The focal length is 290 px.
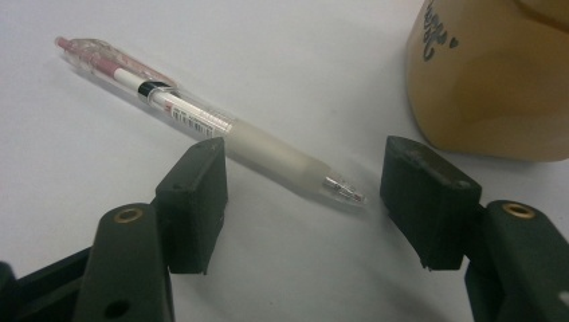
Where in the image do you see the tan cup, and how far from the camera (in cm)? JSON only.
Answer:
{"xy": [489, 74], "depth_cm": 8.3}

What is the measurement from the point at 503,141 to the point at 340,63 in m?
0.07

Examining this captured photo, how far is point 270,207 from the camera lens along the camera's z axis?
0.10 meters

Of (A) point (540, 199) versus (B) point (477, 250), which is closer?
(B) point (477, 250)

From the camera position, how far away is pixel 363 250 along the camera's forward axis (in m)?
0.10

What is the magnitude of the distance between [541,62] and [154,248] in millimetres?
100

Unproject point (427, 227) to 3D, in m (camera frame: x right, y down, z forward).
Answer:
(0.036, 0.017, 0.073)

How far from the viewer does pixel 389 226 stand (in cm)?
10.3

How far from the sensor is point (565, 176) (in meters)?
0.11

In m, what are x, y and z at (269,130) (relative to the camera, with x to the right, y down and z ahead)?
(-0.006, -0.012, 0.119)

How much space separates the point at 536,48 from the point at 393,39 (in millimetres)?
83

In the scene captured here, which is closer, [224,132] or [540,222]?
[540,222]

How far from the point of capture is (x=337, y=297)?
0.09 metres

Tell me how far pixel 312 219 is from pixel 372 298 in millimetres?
31

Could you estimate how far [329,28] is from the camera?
0.15m

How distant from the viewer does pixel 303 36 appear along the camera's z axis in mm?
145

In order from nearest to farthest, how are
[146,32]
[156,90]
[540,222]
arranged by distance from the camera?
[540,222], [156,90], [146,32]

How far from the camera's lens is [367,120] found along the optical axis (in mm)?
123
